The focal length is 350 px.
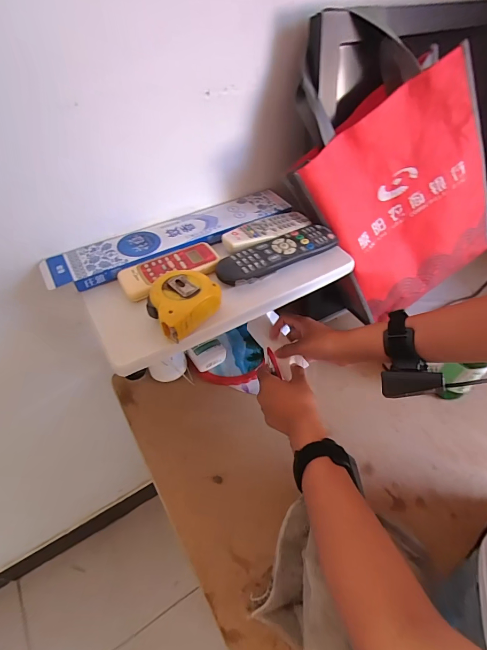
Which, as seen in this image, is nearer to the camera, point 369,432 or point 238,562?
point 238,562

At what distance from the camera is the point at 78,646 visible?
96.1 cm

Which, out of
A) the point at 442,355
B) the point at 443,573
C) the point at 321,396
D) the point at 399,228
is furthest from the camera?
the point at 321,396

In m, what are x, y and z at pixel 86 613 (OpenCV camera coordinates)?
(-0.456, 0.840, 1.010)

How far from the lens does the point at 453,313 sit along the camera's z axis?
1.267ft

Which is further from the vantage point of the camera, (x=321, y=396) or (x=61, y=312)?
(x=321, y=396)

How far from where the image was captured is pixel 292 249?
481 mm

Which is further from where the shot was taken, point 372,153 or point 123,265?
point 372,153

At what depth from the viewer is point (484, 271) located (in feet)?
2.648

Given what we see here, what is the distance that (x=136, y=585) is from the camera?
3.455ft

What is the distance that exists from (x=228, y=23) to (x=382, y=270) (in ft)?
1.321

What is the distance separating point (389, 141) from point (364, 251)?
0.157 m

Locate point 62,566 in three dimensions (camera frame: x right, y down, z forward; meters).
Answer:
(-0.567, 0.758, 1.088)

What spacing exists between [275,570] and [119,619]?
881 millimetres

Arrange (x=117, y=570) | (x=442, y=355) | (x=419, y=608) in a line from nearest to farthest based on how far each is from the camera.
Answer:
1. (x=419, y=608)
2. (x=442, y=355)
3. (x=117, y=570)

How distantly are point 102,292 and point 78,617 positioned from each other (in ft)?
3.573

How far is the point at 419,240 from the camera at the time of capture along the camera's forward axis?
572 mm

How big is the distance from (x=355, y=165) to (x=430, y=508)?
0.506 metres

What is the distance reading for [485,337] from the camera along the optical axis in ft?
1.189

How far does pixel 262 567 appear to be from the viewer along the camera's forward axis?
45.1cm

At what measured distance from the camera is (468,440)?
566mm

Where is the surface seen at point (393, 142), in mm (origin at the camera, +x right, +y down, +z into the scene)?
(218, -264, 504)

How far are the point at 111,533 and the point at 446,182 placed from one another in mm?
1311
